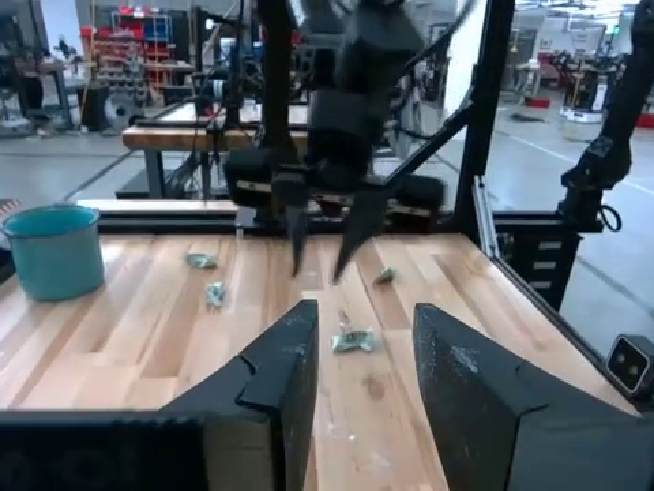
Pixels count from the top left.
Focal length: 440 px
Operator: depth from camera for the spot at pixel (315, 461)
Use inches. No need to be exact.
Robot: 14
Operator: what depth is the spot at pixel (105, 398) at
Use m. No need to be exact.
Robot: 0.42
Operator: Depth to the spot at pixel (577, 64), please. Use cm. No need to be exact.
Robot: 527
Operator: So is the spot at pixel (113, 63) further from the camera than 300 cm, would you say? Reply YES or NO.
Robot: YES.
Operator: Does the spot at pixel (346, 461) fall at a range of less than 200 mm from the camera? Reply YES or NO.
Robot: NO.
